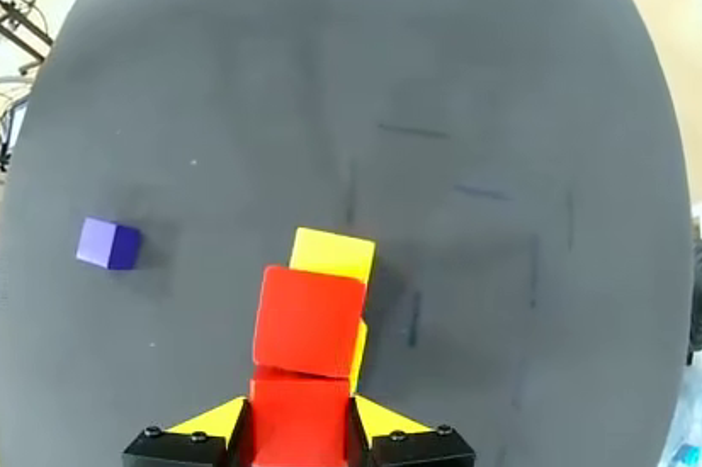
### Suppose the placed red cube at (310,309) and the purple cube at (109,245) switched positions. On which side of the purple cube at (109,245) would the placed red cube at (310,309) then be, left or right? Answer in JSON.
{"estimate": "left"}

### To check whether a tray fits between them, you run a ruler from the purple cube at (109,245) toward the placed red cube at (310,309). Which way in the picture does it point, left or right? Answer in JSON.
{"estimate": "right"}

